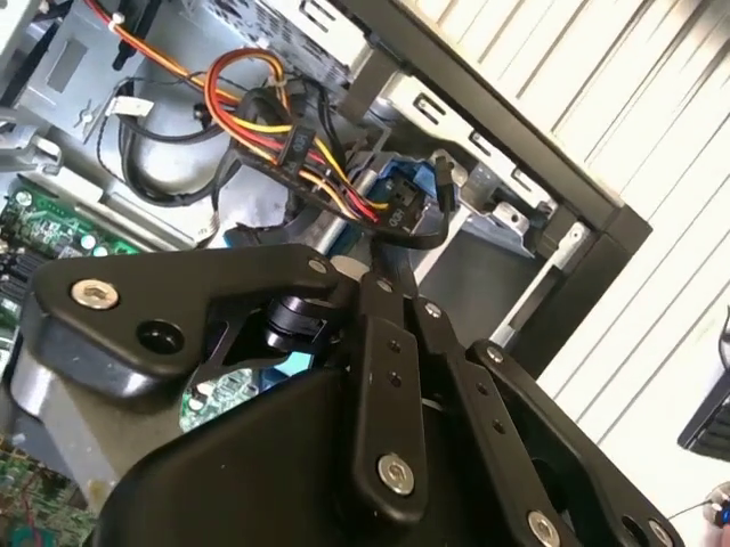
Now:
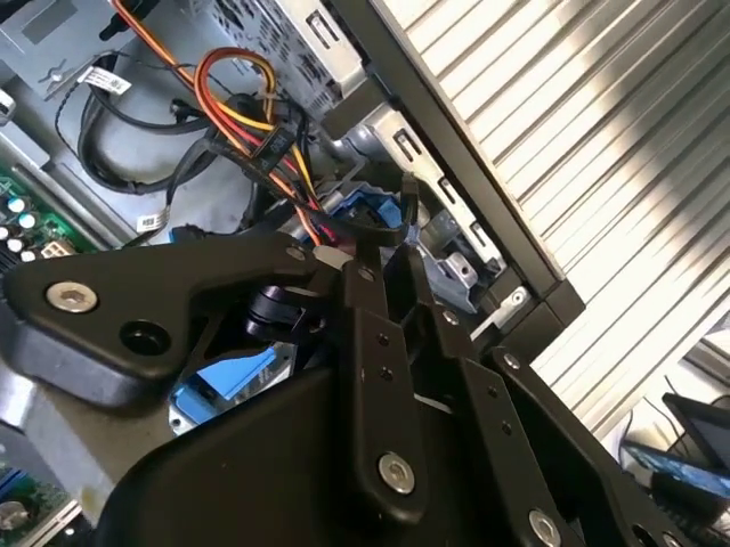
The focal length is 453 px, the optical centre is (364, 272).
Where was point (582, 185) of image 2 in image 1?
[633, 80]
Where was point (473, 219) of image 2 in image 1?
[513, 166]
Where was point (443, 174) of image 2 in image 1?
[472, 129]
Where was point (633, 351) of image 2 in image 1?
[721, 246]
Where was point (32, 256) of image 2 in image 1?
hidden
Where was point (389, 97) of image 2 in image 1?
[399, 63]
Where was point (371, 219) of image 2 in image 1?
[408, 188]
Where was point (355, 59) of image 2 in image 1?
[356, 36]
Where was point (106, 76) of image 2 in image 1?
[129, 102]
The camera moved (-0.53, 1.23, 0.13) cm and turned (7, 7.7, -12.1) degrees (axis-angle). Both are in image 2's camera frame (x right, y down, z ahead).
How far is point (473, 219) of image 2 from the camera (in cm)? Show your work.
In image 1: (513, 166)
Lens distortion: small
Corrected for the turn = (513, 166) rotated by (-7, -7.7, 12.1) degrees = (459, 251)
Shift in y = 251 - 219 = 32 px
Pixels from centre = 251 - 272 = -21 px
Depth = (focal length · move down - pixels from centre · move ahead) / shift = (453 · 1.23 - (-21) · 0.13) / 32 = (557.19 - (-2.73)) / 32 = 559.92 / 32 = 17.5 cm
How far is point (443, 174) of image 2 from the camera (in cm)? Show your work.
In image 1: (472, 129)
Lens distortion: small
Corrected for the turn = (472, 129) rotated by (-7, -7.7, 12.1) degrees = (428, 208)
Shift in y = 208 - 174 = 34 px
Pixels from centre = 208 - 272 = -64 px
Depth = (focal length · move down - pixels from centre · move ahead) / shift = (453 · 1.23 - (-64) · 0.13) / 34 = (557.19 - (-8.32)) / 34 = 565.51 / 34 = 16.6 cm
